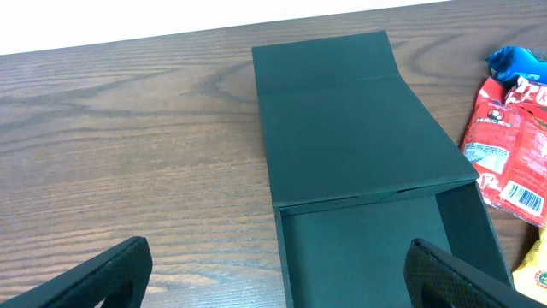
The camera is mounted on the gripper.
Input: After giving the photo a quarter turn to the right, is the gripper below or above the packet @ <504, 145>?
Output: above
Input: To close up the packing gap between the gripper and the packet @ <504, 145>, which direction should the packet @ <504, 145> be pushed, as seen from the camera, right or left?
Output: left
